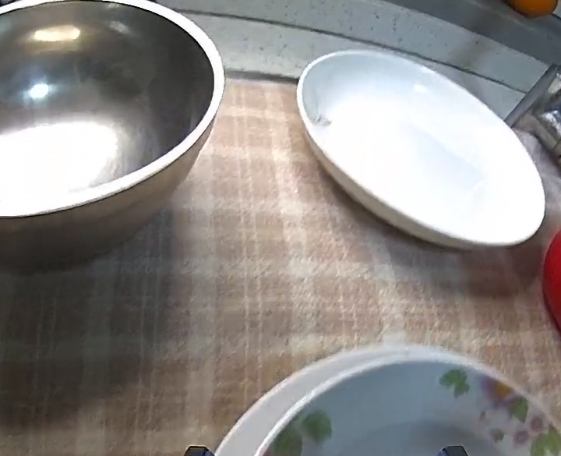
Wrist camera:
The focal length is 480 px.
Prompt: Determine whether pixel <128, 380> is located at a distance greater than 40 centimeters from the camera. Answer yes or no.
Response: No.

